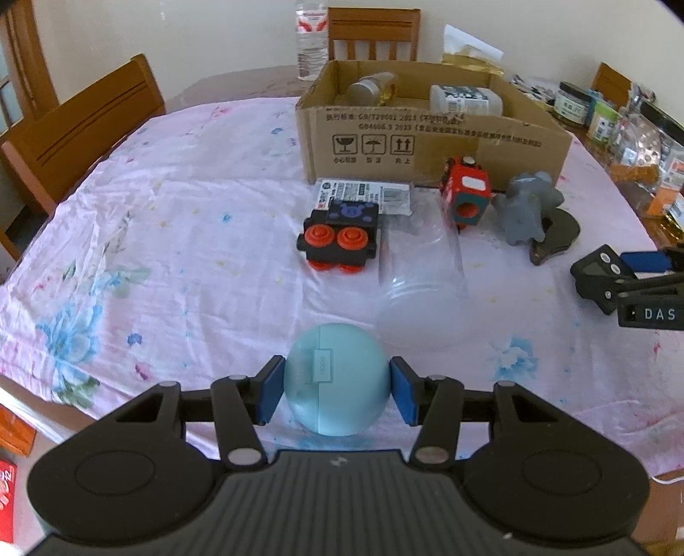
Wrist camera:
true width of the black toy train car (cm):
5.0
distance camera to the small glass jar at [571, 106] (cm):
40.1
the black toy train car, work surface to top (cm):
2.8
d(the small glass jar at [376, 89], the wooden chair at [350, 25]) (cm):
98.7
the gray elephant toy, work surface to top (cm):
4.6
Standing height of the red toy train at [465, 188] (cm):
4.9
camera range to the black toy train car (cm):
19.9
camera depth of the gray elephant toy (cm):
20.4
